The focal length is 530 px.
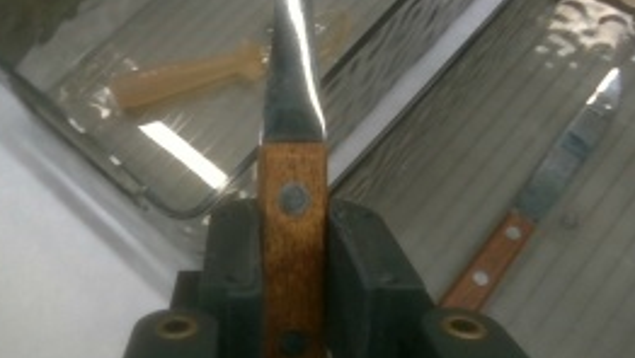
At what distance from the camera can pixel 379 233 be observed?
84mm

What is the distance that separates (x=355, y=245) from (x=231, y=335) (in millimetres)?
23

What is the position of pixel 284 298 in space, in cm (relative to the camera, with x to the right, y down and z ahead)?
(-0.6, 2.0, 8.6)

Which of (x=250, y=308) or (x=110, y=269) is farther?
(x=110, y=269)

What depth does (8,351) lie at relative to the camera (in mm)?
223

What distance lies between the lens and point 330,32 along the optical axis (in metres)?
0.31

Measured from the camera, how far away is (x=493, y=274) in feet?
0.79

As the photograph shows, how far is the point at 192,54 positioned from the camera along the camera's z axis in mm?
298

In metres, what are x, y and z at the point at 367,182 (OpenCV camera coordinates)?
(0.019, 0.002, 0.214)

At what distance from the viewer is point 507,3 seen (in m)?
0.22

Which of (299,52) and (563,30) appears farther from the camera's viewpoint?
(563,30)

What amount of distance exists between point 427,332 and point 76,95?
10.61 inches

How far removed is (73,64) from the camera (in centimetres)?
29.1

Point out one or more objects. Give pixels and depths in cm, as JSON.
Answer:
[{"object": "wooden-handled fork", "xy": [289, 233], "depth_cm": 8.5}, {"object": "knife", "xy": [534, 211], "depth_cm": 26.0}]

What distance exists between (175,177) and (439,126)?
136 mm

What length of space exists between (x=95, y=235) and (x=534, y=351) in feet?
0.68

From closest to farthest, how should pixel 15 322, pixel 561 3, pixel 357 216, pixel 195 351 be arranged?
pixel 195 351, pixel 357 216, pixel 15 322, pixel 561 3

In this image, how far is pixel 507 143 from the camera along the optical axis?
0.28 meters
